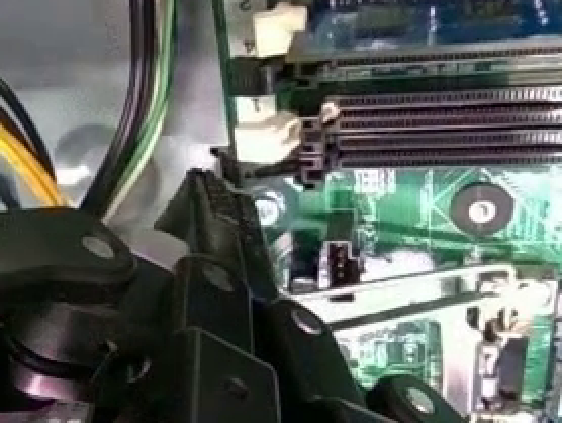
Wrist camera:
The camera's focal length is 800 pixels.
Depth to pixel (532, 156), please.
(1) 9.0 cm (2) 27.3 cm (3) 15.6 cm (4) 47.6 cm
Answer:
3
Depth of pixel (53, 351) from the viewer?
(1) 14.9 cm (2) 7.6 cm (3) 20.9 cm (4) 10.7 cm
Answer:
4
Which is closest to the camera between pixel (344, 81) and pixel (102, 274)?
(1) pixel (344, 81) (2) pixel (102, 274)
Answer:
2
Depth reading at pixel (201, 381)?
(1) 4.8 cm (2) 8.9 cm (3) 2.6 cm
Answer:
2
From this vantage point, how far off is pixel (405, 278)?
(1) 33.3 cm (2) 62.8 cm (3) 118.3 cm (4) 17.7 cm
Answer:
4
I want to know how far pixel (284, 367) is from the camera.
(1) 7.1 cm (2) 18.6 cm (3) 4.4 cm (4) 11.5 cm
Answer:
4
